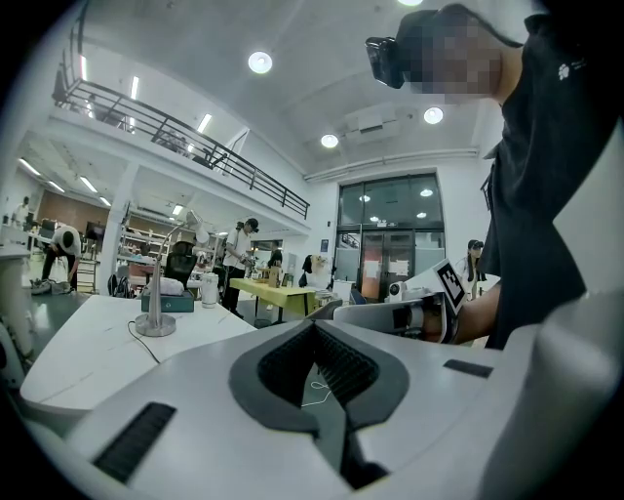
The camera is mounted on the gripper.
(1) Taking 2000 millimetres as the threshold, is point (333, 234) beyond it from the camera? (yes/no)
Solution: Yes.
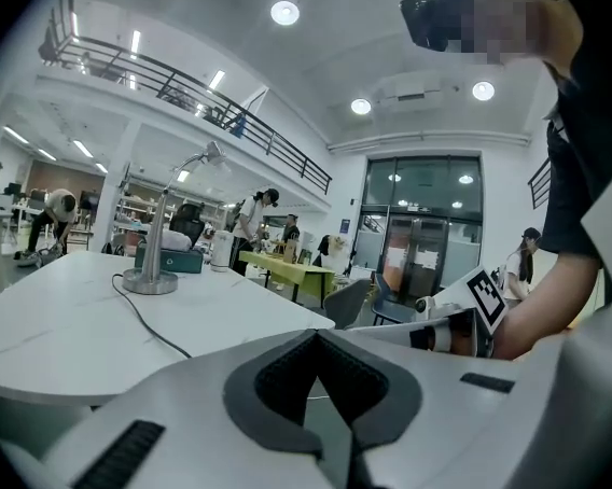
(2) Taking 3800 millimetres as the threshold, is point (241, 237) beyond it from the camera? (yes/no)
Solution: No.
